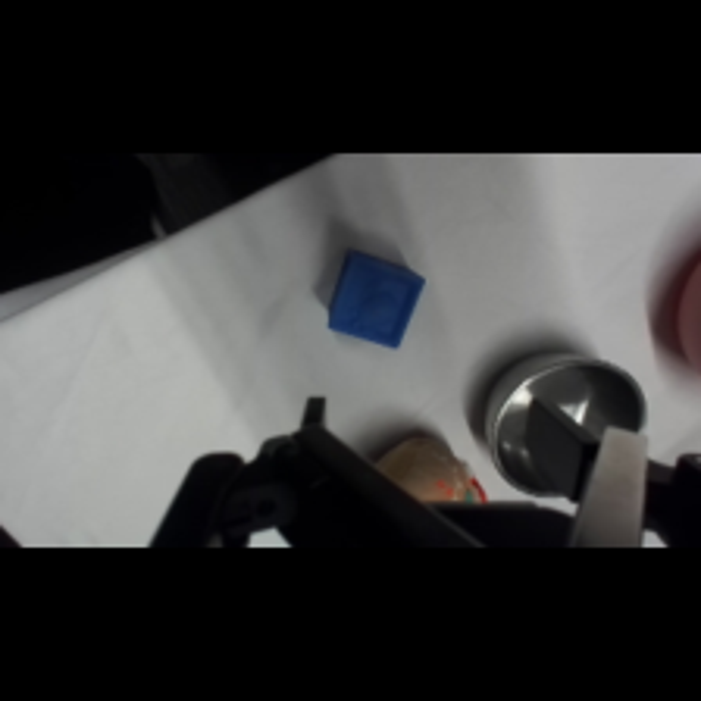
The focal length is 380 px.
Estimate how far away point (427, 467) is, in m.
0.305
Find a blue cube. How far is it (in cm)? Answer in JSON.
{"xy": [377, 295], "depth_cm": 27.1}
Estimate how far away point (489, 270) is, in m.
0.318
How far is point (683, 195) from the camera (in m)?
0.306
